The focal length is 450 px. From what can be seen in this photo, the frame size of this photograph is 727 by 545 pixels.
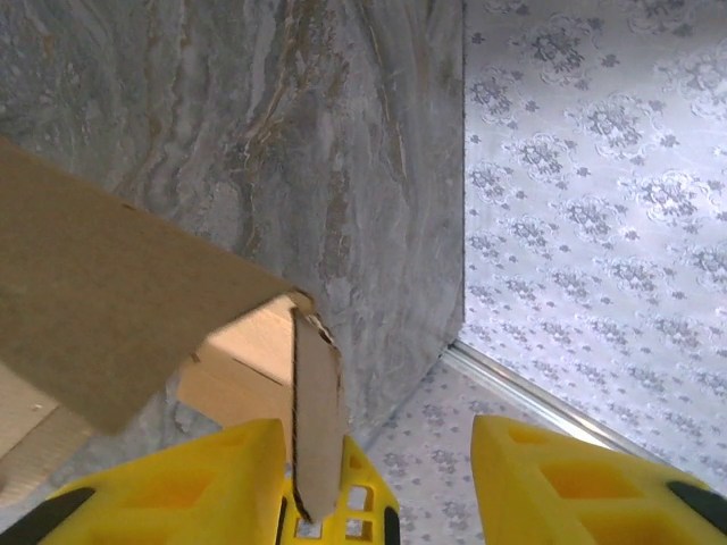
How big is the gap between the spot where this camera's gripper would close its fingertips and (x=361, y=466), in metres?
0.101

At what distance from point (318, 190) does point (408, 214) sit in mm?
157

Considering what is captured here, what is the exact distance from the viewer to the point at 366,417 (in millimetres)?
678

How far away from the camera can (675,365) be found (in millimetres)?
552

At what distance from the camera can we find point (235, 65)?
0.282 metres

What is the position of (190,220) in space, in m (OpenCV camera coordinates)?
(-0.123, -0.036, 0.306)

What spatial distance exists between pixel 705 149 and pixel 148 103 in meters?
0.427

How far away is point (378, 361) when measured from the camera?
2.065 feet

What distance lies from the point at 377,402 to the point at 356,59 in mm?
499

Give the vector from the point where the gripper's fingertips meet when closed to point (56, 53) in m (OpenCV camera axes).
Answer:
(-0.151, -0.140, 0.119)

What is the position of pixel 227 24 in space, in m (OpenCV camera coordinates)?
(-0.085, -0.150, 0.266)

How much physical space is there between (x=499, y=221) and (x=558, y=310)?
160 millimetres

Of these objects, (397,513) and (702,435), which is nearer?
(397,513)

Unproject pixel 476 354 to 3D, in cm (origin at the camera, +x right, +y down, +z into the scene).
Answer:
(21.1, 16.0, 87.5)

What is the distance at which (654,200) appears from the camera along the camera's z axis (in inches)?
16.94

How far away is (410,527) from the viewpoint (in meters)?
0.725

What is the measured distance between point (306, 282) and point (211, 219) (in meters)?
0.131

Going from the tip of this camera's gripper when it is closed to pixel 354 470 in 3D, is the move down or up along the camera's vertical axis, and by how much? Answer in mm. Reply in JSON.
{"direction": "down", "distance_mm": 46}

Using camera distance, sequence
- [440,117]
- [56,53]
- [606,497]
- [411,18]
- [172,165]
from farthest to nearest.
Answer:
1. [440,117]
2. [411,18]
3. [172,165]
4. [56,53]
5. [606,497]

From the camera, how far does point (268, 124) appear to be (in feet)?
1.049

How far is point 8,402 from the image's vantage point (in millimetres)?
265

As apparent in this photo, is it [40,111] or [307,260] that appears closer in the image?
[40,111]

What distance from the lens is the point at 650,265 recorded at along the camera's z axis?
0.481 m

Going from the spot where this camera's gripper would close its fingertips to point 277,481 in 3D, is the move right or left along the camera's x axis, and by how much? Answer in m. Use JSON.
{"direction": "left", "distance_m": 0.018}

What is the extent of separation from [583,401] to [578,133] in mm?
492

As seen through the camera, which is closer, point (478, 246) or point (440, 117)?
point (440, 117)

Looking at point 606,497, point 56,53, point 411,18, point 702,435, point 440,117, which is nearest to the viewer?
point 606,497
